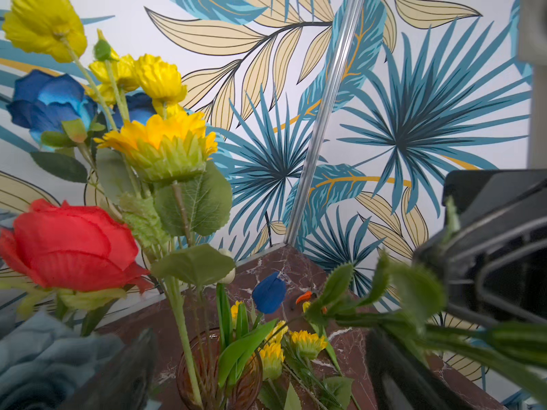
Moving forward 1 inch along where it's aimed, does the hand stay short of the amber vase? True or false? Answer: true
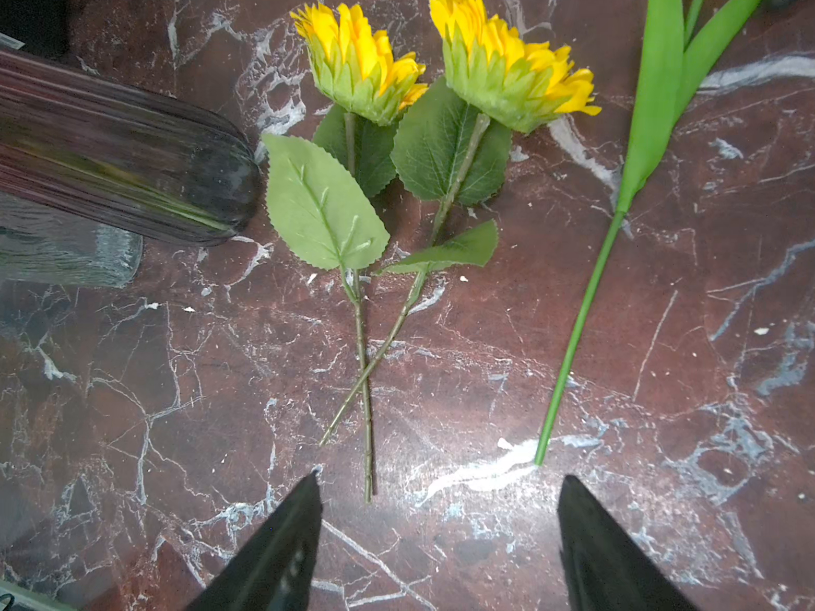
Moving forward 16 inches along where it's aimed, does the hand stay short of the leaf at (325,220)? True or false? Answer: false
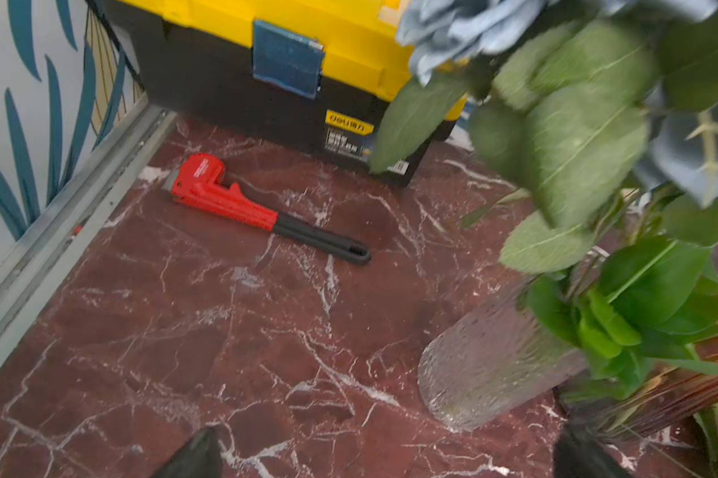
Moving forward 20 inches along where it's aimed, does the hand stay short of the toolbox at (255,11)? True or false? Answer: false
